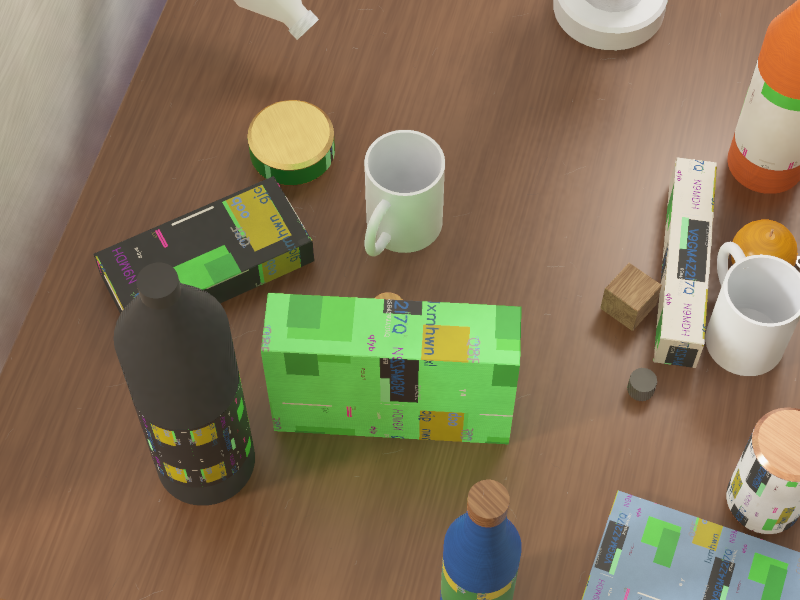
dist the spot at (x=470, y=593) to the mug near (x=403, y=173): 0.5 m.
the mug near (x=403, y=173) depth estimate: 1.5 m.
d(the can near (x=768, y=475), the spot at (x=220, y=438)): 0.4 m.
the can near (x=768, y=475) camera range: 1.2 m.
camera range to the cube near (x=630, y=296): 1.4 m.
